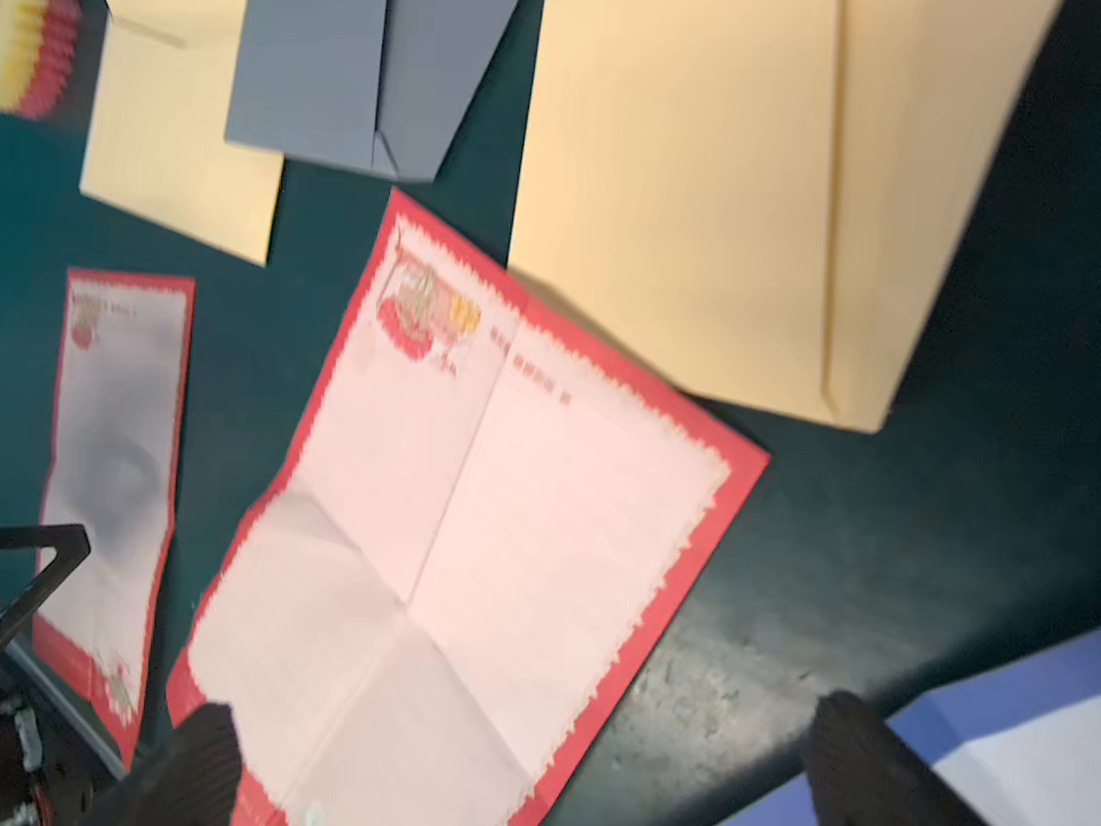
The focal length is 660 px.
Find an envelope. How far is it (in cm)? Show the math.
Position in the image: (804, 1)
Edges: (538, 58), (1004, 123)
Apparent span = sqrt((1004 - 538)^2 + (123 - 58)^2) = 471 px
Physical span ≈ 13.2 cm
Distance from the camera = focal length * physical span / apparent span = 660 * 13.2 / 471 = 18.5 cm
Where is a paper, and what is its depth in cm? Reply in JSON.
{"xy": [491, 519], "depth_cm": 22.9}
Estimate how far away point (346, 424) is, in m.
0.275
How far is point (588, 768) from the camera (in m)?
0.205
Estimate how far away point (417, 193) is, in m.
0.257
